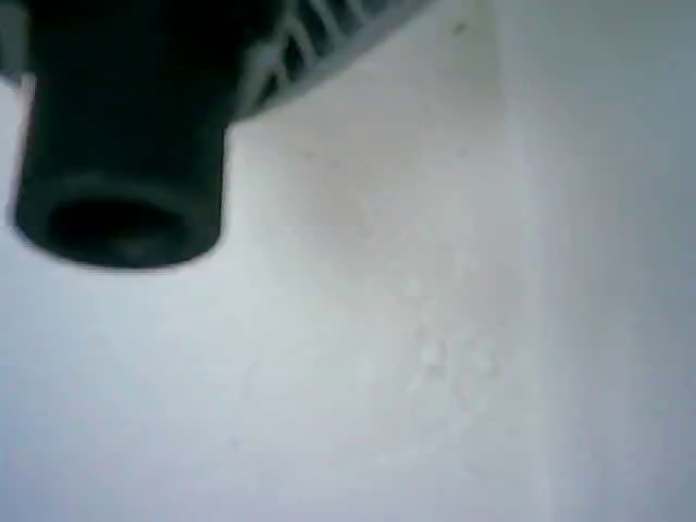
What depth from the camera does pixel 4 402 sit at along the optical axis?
15.8 centimetres

